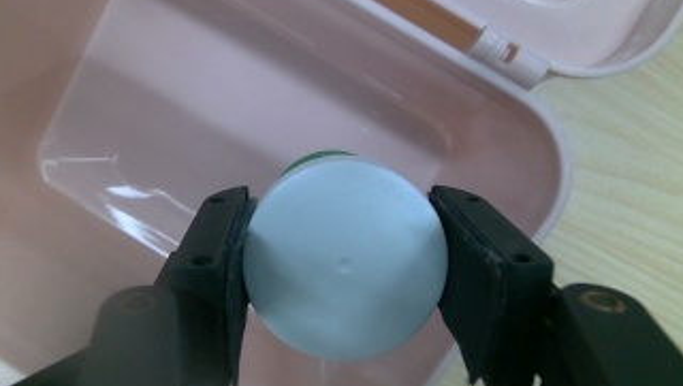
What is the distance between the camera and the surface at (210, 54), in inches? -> 9.8
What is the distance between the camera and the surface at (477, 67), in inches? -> 5.0
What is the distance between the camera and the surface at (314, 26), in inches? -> 9.7
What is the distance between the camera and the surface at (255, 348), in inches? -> 10.7
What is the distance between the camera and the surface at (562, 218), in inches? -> 10.4
